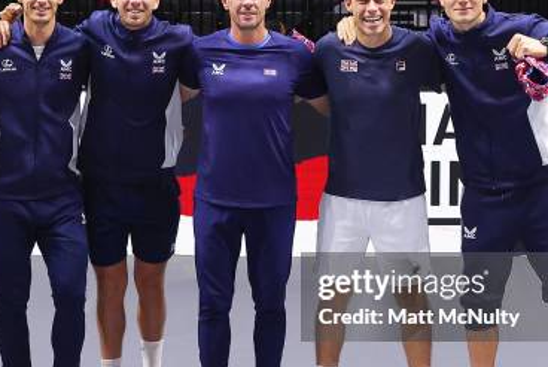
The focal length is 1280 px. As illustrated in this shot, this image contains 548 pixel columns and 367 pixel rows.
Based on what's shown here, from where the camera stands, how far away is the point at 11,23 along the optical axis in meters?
5.18

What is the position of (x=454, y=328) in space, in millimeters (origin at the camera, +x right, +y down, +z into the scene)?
(979, 786, 6975)

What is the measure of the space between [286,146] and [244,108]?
24 cm

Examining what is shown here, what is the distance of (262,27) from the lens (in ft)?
17.1

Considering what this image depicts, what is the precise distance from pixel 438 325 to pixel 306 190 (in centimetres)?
250

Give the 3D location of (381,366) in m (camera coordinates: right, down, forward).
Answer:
(0.53, 0.90, 6.36)

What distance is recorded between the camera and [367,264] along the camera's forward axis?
538cm

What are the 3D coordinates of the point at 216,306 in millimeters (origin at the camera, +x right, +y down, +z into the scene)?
(-232, 497, 5170)

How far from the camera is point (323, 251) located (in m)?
5.26

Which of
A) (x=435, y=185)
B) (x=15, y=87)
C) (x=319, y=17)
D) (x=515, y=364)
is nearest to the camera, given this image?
(x=15, y=87)

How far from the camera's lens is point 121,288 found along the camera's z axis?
544 centimetres

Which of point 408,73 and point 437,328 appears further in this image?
point 437,328

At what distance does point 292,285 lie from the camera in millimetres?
8296

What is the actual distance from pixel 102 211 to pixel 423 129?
4.13 meters

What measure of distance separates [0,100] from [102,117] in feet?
1.40

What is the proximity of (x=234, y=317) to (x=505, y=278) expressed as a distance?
252cm

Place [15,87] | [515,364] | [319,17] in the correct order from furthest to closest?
[319,17]
[515,364]
[15,87]

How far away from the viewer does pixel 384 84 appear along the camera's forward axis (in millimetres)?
5106

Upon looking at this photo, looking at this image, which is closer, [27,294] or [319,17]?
[27,294]

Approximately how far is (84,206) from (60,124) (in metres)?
0.40

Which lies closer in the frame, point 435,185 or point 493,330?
point 493,330

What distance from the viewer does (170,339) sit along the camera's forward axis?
6.89 meters

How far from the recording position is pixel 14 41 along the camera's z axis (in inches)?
200
